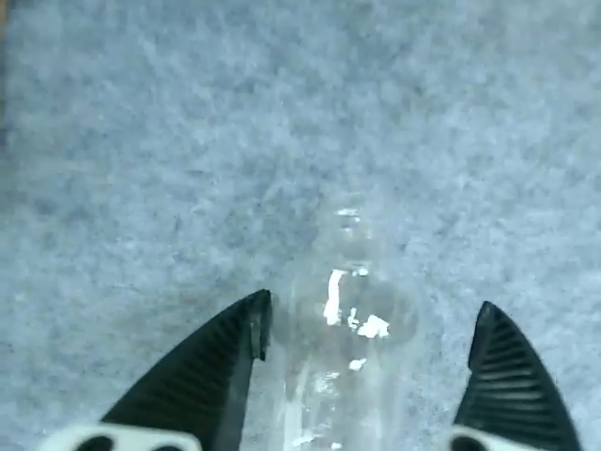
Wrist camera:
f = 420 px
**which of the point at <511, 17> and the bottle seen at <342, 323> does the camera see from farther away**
the bottle seen at <342, 323>

